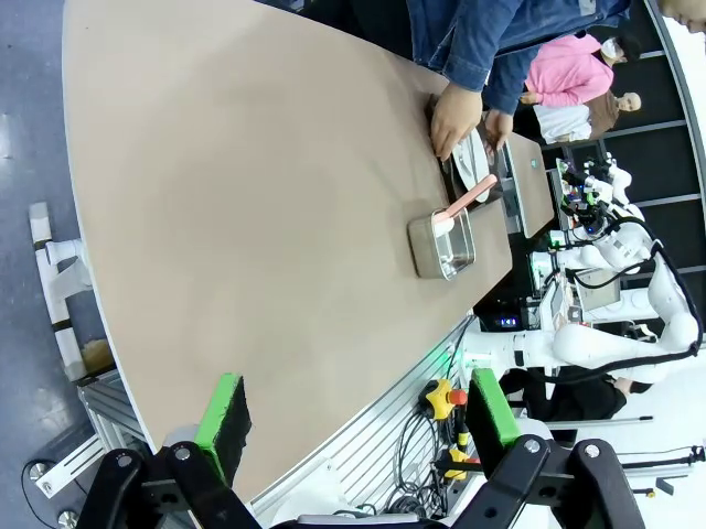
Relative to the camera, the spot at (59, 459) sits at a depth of 86.6 cm.
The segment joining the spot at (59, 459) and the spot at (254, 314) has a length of 102.8 cm.
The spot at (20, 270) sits 87.9 cm from the camera.
